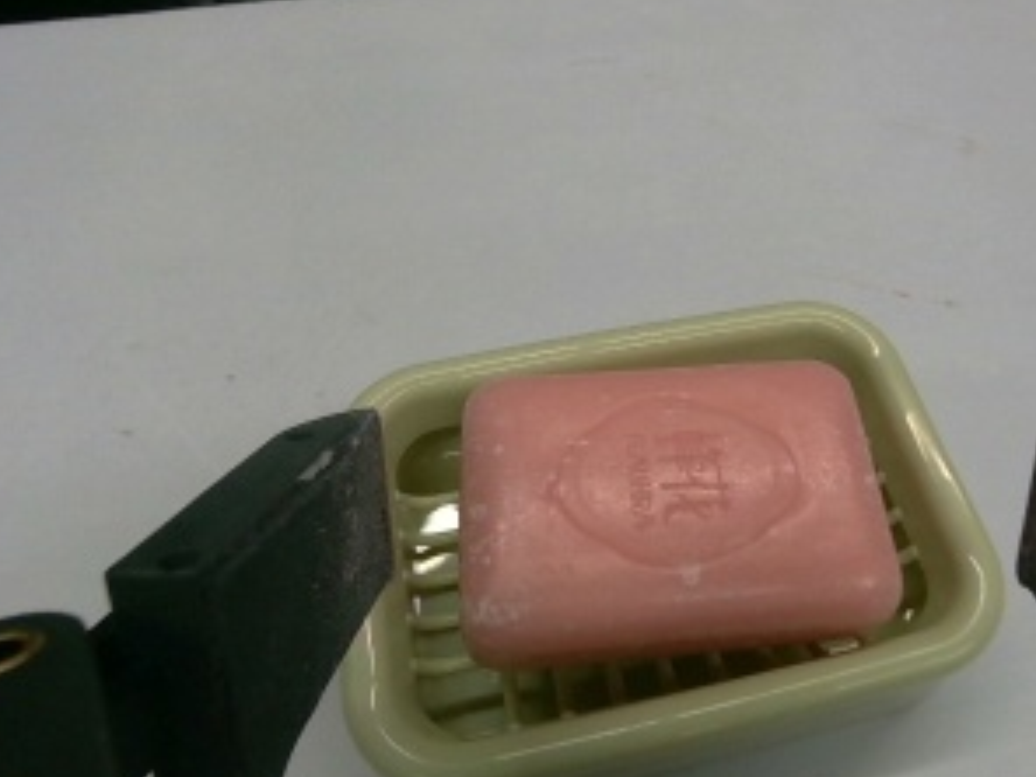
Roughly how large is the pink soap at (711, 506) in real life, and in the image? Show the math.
True size: about 7.4 cm
Opposite edges: (462, 528), (877, 493)
Size in pixels = sqrt((877 - 462)^2 + (528 - 493)^2) = 416 px
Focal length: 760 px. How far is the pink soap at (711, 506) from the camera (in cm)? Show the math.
Distance from the camera = focal length * true size / size in pixels = 760 * 7.4 / 416 = 13.5 cm
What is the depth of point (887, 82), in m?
0.272
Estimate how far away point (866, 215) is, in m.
0.236
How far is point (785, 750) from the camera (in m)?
0.154
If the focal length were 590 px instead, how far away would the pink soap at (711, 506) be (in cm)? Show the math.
Distance from the camera = focal length * true size / size in pixels = 590 * 7.4 / 416 = 10.5 cm
